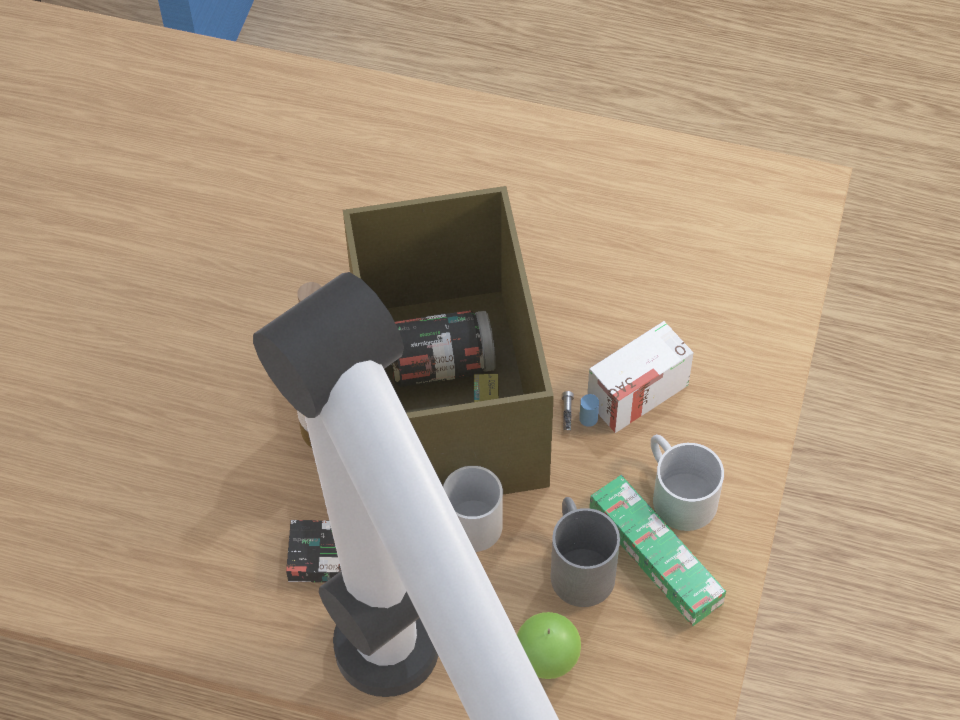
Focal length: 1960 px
How far does the bolt seen at [567, 410] lie from the point of view of this shot?
A) 1.1 metres
B) 2.4 metres

B)

From this vantage point, how far off is the mug seen at [686, 484]?
A) 1.4 metres
B) 2.4 metres
C) 6.6 metres
D) 4.0 metres

B)

Tell me the distance between point [570, 75] and the bolt seen at [567, 410].
A) 0.7 metres
B) 1.6 metres
C) 0.5 metres
D) 1.1 metres

B)

The box seen at [640, 376] is how far from the camera?
A) 2.4 metres
B) 10.4 metres
C) 5.0 metres
D) 21.7 metres

A)

I want to know how far point [635, 542] is from the box seen at [640, 376]. (Unit: m) Round it.

0.2 metres

What's the distance to point [635, 542] from the camera position?
A) 4.7 metres
B) 2.3 metres
C) 1.2 metres
D) 9.4 metres

B)

6 metres: is point [66, 187] farther than that from the camera?
A) Yes
B) No

B)

Can you tell me which is farther away, point [491, 241] or point [773, 563]?
A) point [773, 563]
B) point [491, 241]

A)

